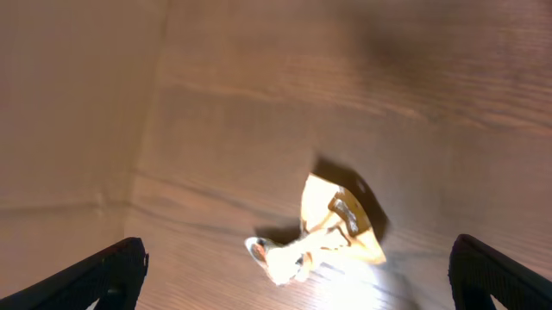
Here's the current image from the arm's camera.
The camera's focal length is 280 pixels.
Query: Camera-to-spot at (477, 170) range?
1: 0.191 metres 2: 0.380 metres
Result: 2
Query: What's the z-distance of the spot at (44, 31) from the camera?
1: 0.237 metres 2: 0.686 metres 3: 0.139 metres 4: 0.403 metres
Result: 4
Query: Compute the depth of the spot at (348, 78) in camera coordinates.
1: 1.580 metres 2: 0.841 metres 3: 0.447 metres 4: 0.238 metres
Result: 3
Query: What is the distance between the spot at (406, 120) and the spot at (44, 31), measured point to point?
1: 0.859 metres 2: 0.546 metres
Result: 2
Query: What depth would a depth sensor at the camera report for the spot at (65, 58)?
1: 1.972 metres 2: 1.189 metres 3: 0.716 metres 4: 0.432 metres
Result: 4
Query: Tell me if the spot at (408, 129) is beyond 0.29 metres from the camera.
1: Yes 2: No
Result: 1
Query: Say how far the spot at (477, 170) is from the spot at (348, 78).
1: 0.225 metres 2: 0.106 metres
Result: 1
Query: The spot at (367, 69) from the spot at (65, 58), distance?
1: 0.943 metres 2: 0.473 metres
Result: 2
